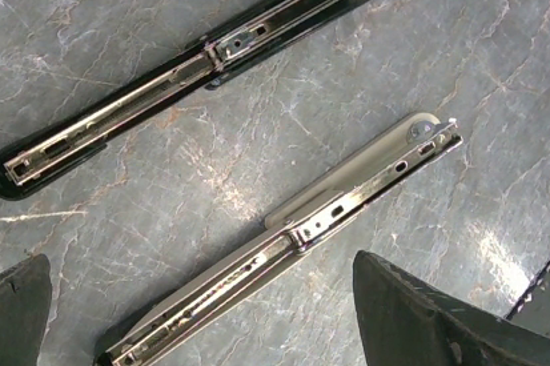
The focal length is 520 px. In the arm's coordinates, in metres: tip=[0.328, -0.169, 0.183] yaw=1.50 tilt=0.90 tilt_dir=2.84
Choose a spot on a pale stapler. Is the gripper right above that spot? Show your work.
Pale stapler: at (286, 240)
Going straight down, the gripper lands at: (122, 233)
Gap right in the image ≈ 0.099 m
Gap up in the image ≈ -0.005 m
Image right, in the arm's axes = (cos(yaw), sin(yaw)) = (cos(1.50), sin(1.50)) = (0.071, 0.997)
Image up, in the arm's axes = (-sin(yaw), cos(yaw)) = (-0.997, 0.071)
Move = gap right × image right + gap up × image up = 0.099 × (0.071, 0.997) + (-0.005) × (-0.997, 0.071) = (0.012, 0.098) m
Target = tip + move = (0.328, -0.169) + (0.012, 0.098) = (0.340, -0.071) m
Length of the move = √(0.012² + 0.098²) = 0.099 m
Lined up (within 0.02 m)? 0.099 ≥ 0.02, so no
